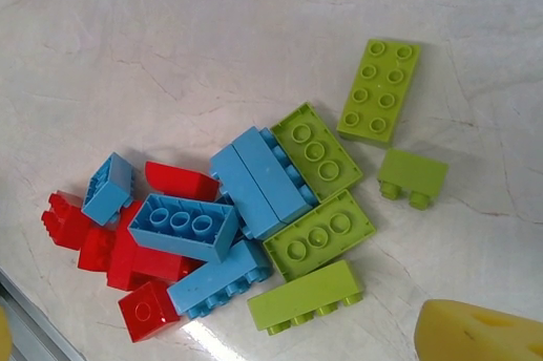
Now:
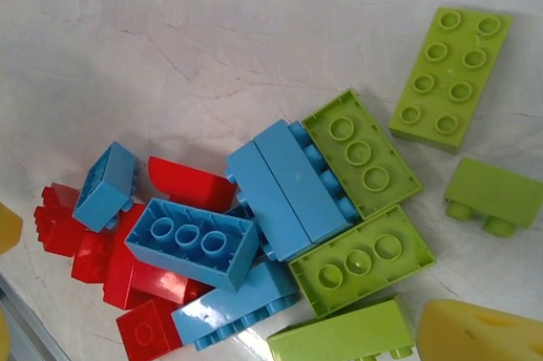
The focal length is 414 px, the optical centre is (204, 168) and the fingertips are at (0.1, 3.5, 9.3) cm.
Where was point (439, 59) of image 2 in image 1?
[370, 77]
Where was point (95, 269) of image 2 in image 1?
[99, 259]
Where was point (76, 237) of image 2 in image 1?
[82, 233]
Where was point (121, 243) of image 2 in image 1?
[123, 234]
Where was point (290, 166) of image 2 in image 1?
[261, 162]
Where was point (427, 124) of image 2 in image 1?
[364, 125]
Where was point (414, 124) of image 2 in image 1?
[354, 126]
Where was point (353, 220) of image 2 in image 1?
[312, 204]
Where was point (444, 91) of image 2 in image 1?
[375, 100]
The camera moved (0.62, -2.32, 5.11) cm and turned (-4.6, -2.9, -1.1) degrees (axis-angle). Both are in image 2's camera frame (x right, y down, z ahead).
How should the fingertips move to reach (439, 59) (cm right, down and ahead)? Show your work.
Match in image 1: (370, 77)
Lens distortion: small
Corrected for the turn = (370, 77) rotated by (4.6, 2.9, 1.1) degrees = (401, 43)
Shift in x = 401 - 439 = -38 px
Pixels from centre = 401 - 204 = 197 px
Depth = (focal length · move right - pixels from centre · move ahead) / shift = (414 · 0.62 - 197 · 5.11) / (-38) = (256.68 - 1006.67) / (-38) = -749.99 / (-38) = 19.7 cm
Right of the camera ≈ 11.3 cm
Down from the camera ≈ -5.3 cm
From the fingertips = (right, down, depth) - fingertips = (11.3, -5.3, 19.7) - (0.1, 3.5, 9.3) = (11.2, -8.8, 10.4) cm
Would the fingertips close on that exact spot? no
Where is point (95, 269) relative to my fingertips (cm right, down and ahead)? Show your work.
Match in image 1: (99, 259)
Lens distortion: small
Corrected for the turn = (99, 259) rotated by (4.6, 2.9, 1.1) degrees = (121, 222)
Shift in y = 222 - 269 = -47 px
Pixels from centre = 222 - 168 = 54 px
Depth = (focal length · move down - pixels from centre · move ahead) / shift = (414 · (-2.32) - 54 · 5.11) / (-47) = (-960.48 - 275.94) / (-47) = -1236.42 / (-47) = 26.3 cm
Right of the camera = (x - centre x) · depth / focal length = (95 - 204) · 26.3 / 414 = -6.9 cm
Down from the camera = (y - centre y) · depth / focal length = (269 - 168) · 26.3 / 414 = 6.4 cm
From the fingertips = (right, down, depth) - fingertips = (-6.9, 6.4, 26.3) - (0.1, 3.5, 9.3) = (-7.0, 2.9, 17.0) cm
Would the fingertips close on that exact spot? no
